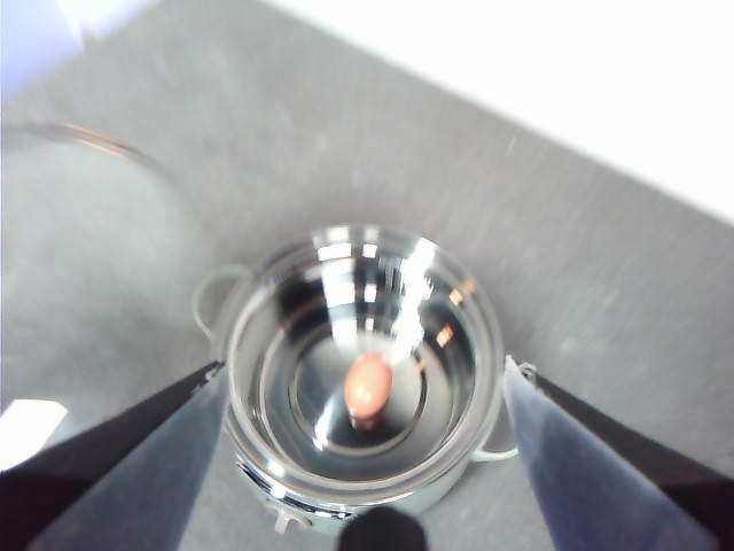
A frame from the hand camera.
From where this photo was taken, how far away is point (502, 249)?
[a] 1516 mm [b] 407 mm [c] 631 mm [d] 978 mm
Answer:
[c]
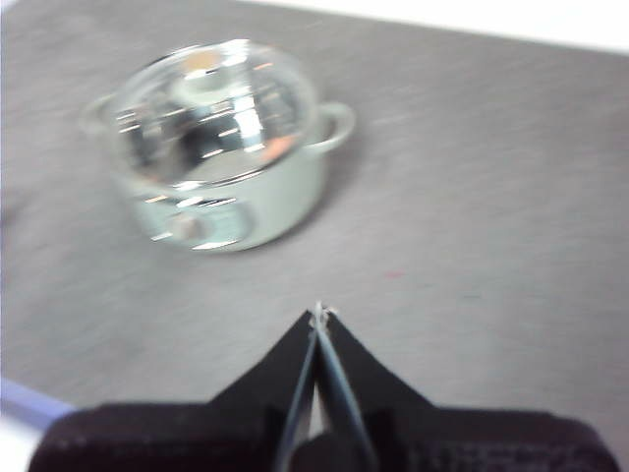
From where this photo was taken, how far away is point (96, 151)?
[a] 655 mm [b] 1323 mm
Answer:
[a]
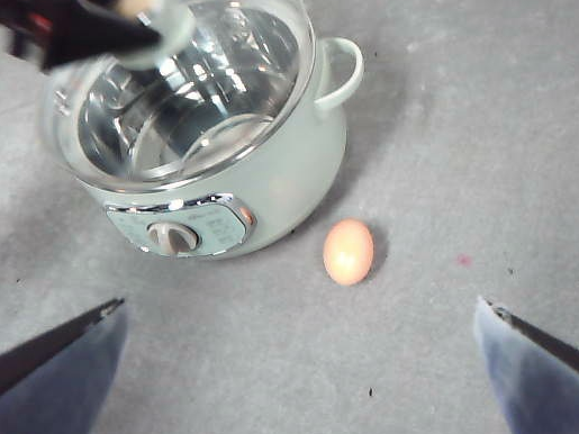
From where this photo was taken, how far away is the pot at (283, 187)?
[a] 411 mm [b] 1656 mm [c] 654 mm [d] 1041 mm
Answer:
[a]
